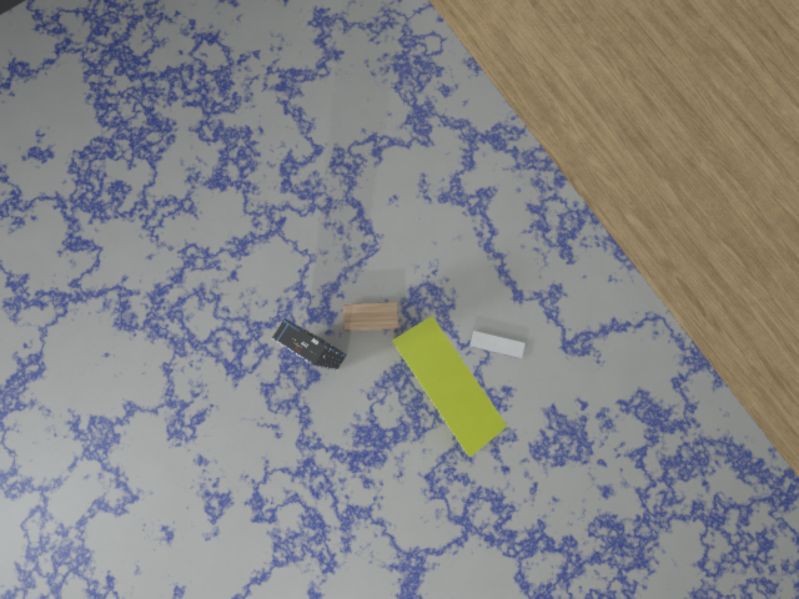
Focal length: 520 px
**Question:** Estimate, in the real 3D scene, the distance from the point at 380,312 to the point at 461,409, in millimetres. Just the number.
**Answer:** 148

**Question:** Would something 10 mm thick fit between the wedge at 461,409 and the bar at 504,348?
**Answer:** yes

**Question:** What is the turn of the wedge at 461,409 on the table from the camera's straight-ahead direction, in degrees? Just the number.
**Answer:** 31

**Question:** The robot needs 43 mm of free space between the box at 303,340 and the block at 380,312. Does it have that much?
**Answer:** no

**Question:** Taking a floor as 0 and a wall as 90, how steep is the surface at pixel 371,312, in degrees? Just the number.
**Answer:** 0

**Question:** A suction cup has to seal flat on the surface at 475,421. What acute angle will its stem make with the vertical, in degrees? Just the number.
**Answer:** 23

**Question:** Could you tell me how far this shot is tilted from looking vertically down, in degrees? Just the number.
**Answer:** 9

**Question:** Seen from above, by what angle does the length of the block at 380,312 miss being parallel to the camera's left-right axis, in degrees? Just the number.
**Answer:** 3

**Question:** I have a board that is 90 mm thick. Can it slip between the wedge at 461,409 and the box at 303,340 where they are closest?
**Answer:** no

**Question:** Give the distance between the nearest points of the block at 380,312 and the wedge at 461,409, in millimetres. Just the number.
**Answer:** 9

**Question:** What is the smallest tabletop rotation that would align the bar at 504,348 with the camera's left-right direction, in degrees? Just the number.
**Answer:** 14

